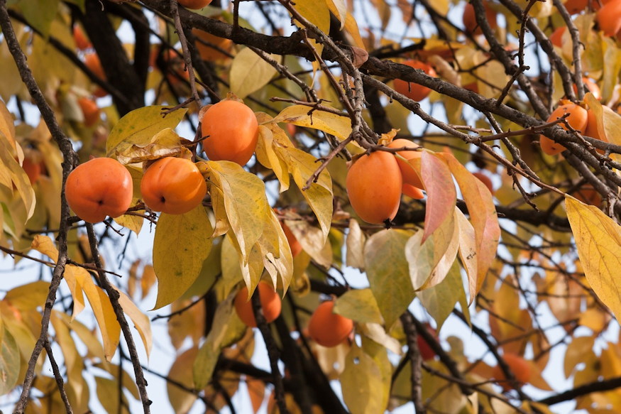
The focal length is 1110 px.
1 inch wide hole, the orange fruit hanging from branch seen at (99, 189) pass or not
no

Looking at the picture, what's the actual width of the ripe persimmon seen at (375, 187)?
2.1 inches

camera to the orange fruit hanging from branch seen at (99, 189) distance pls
40.7 inches

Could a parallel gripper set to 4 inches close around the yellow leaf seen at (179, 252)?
yes

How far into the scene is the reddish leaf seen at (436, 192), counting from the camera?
38.6 inches

